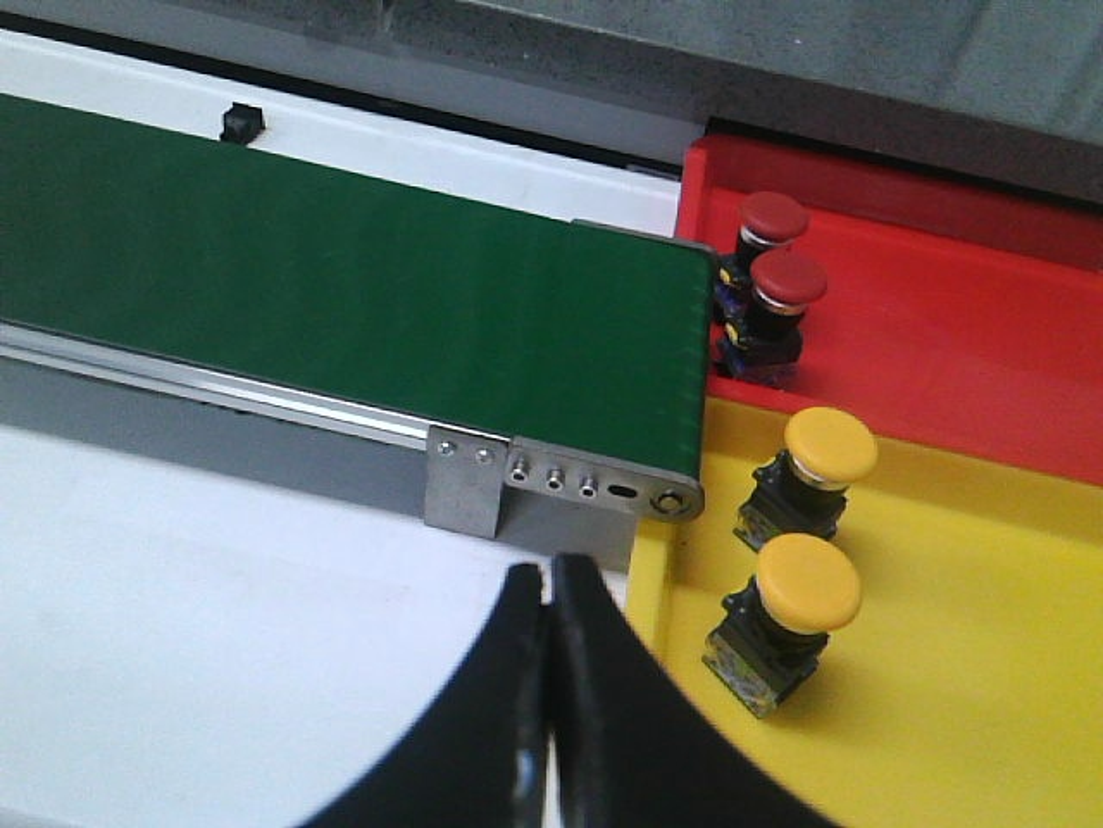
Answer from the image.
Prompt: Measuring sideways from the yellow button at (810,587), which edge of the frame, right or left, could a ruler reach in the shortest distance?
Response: Right

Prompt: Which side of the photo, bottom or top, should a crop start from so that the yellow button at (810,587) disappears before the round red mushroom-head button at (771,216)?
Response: Bottom

